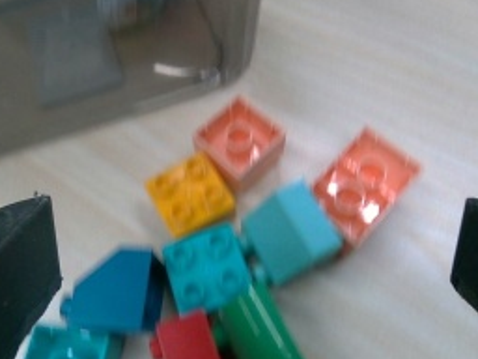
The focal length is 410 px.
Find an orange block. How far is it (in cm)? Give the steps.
Location: (359, 186)
Edges: (334, 160), (387, 208)
Size in the image = √((387 − 334)² + (208 − 160)²) = 72 px
Actual size ≈ 3.0 cm
Distance = focal length × actual size / size in the image = 410 × 3.0 / 72 = 17.1 cm
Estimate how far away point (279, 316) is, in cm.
13.4
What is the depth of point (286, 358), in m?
0.127
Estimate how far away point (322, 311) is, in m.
0.176
